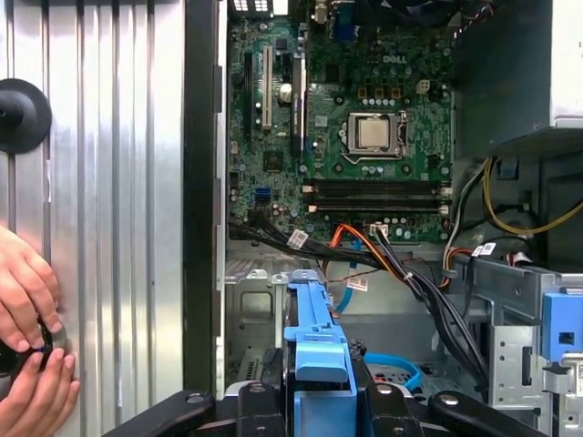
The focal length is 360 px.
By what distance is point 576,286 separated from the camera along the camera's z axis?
0.25 metres

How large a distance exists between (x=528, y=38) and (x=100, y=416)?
568mm

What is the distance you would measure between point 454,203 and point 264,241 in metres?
0.22

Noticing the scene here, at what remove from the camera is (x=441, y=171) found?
0.39 m

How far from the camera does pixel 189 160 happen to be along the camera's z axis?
0.24 m

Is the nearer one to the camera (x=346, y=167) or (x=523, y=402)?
(x=523, y=402)

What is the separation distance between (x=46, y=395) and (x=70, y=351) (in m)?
0.05

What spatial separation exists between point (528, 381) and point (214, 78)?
306 millimetres

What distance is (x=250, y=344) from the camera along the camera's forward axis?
410mm

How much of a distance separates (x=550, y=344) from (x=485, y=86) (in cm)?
23.6

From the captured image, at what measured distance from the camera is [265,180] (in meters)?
0.39

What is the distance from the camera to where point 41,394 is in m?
0.37

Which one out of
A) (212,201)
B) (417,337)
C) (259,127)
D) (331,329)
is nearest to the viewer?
(331,329)

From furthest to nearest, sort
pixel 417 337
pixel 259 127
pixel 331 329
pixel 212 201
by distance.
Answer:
pixel 417 337, pixel 259 127, pixel 212 201, pixel 331 329

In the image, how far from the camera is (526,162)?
0.41 metres

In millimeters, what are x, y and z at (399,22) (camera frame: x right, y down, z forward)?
(102, -189, 336)

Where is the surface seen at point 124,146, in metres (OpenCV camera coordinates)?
(-0.189, -0.088, 0.410)

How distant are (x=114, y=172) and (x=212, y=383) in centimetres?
27.9

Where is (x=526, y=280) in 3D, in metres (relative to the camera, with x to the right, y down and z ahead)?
(0.178, 0.043, 0.269)

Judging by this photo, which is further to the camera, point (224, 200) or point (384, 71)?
point (384, 71)

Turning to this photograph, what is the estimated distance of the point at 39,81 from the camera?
40.7cm

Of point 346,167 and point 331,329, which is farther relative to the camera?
point 346,167

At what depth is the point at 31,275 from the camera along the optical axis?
38.0 centimetres
